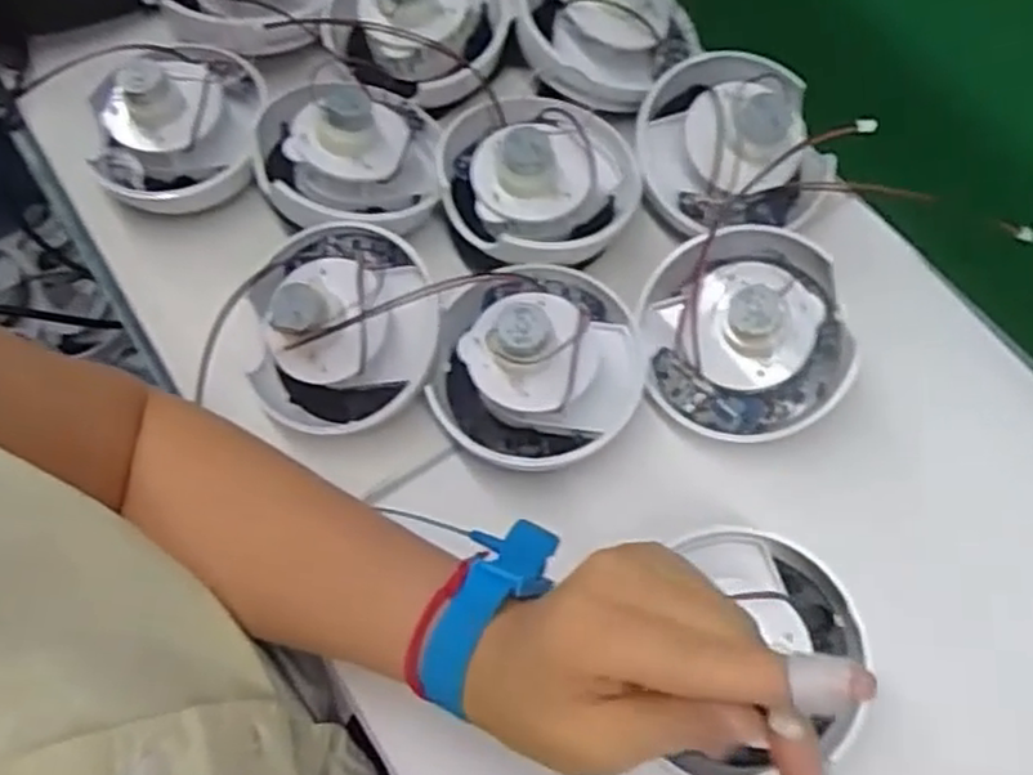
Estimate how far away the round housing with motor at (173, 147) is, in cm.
51.2
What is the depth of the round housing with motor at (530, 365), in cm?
45.6
